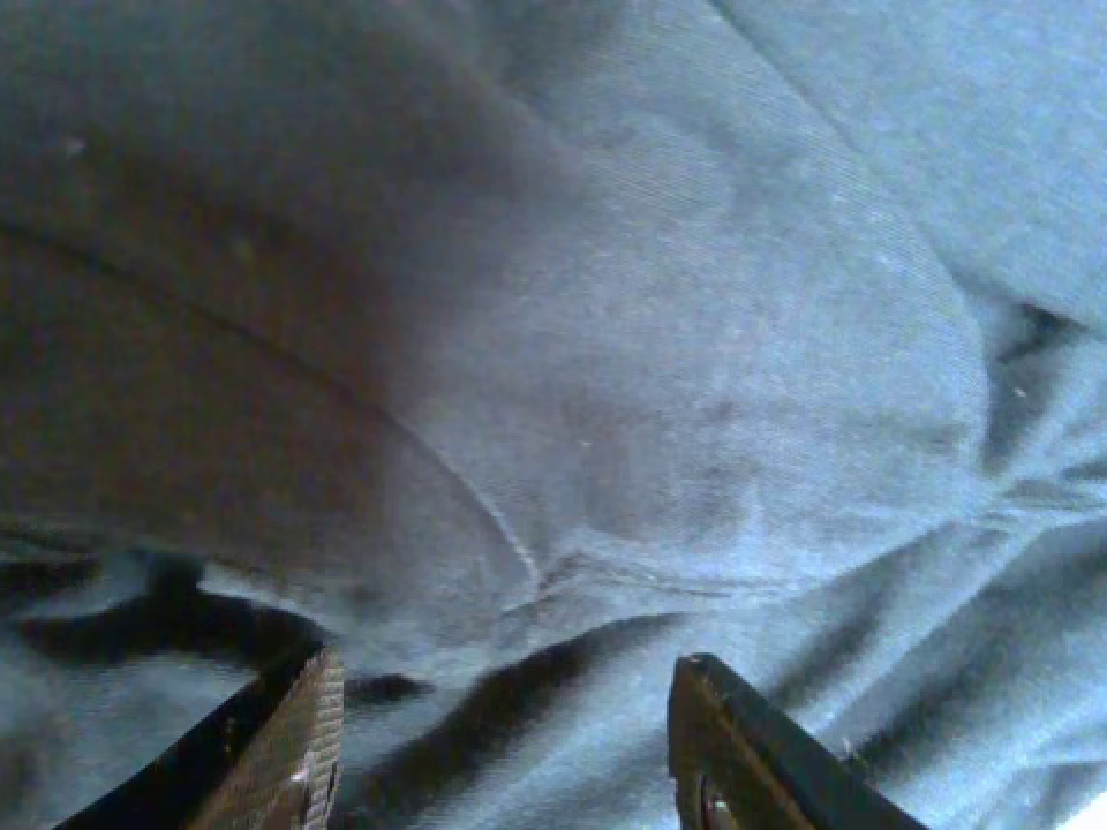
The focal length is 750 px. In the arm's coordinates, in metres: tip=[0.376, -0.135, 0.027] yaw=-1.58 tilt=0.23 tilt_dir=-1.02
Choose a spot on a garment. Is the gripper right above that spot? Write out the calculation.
Garment: pixel (538, 344)
Spot straight below the gripper: (477, 582)
Offset right in the picture ~ 0.011 m
Offset up in the picture ~ 0.036 m
Picture right, in the arm's axes = (cos(yaw), sin(yaw)) = (cos(-1.58), sin(-1.58)) = (-0.009, -1.000)
Picture up, in the arm's axes = (-sin(yaw), cos(yaw)) = (1.000, -0.009)
Move = offset right * picture right + offset up * picture up = 0.011 * (-0.009, -1.000) + 0.036 * (1.000, -0.009) = (0.036, -0.011) m
New position = tip + move = (0.376, -0.135) + (0.036, -0.011) = (0.412, -0.146) m
Distance to move = sqrt(0.036**2 + (-0.011)**2) = 0.038 m
Lined up (within 0.02 m)? 0.038 >= 0.02, so no
